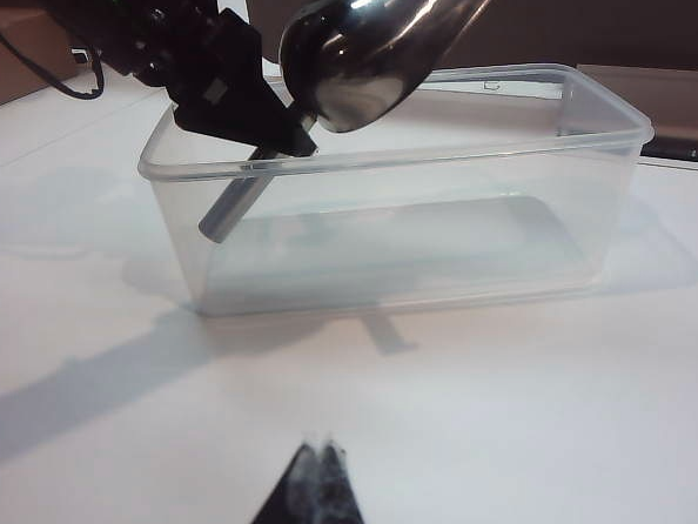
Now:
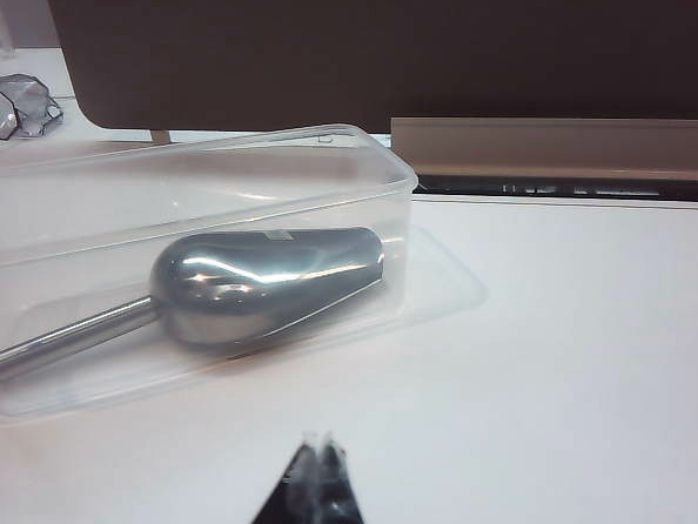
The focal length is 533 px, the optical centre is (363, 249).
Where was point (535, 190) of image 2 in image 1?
out of view
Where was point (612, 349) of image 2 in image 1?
out of view
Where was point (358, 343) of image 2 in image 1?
[547, 305]
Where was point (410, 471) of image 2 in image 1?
[612, 450]
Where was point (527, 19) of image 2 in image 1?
out of view
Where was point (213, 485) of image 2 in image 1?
[400, 419]
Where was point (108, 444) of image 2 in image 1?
[299, 360]
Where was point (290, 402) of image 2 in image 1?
[475, 352]
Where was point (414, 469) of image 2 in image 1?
[616, 448]
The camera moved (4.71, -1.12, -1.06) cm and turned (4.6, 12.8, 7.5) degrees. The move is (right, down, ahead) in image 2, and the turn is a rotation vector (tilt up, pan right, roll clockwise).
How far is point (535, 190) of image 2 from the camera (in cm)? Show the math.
In image 1: out of view, so can't triangulate
Depth by eye: about 58.1 cm
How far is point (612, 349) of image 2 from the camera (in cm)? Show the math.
In image 1: out of view, so can't triangulate
Depth by eye: about 35.1 cm
